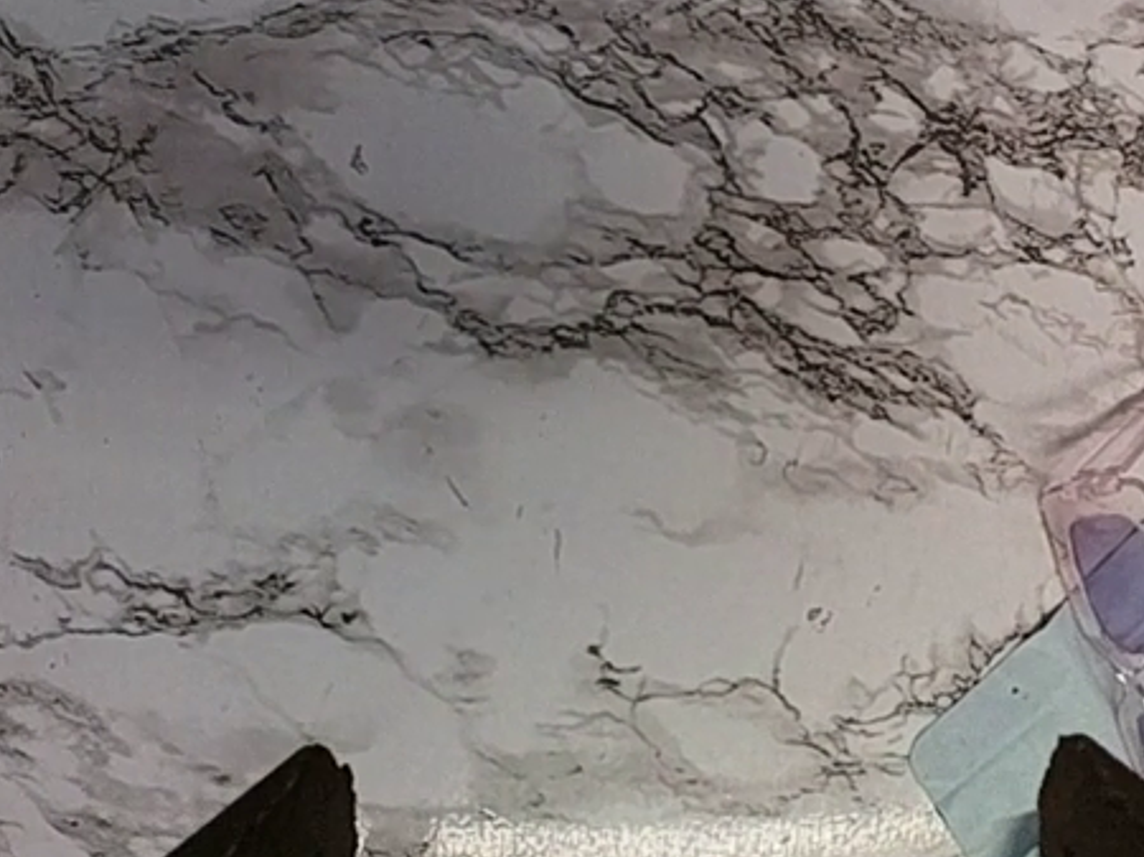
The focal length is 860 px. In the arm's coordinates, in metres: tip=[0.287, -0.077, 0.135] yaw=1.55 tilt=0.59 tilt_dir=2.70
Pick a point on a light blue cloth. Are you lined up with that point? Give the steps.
Light blue cloth: at (980, 756)
Going straight down, the gripper lands at: (566, 606)
Offset right in the picture ≈ 0.128 m
Offset up in the picture ≈ -0.061 m
Picture right, in the arm's axes = (cos(yaw), sin(yaw)) = (cos(1.55), sin(1.55)) = (0.021, 1.000)
Picture up, in the arm's axes = (-sin(yaw), cos(yaw)) = (-1.000, 0.021)
Move = offset right × picture right + offset up × picture up = 0.128 × (0.021, 1.000) + (-0.061) × (-1.000, 0.021) = (0.064, 0.127) m
New position = tip + move = (0.287, -0.077) + (0.064, 0.127) = (0.351, 0.050) m
Distance to move = √(0.064² + 0.127²) = 0.142 m
Lined up (within 0.02 m)? 0.142 ≥ 0.02, so no
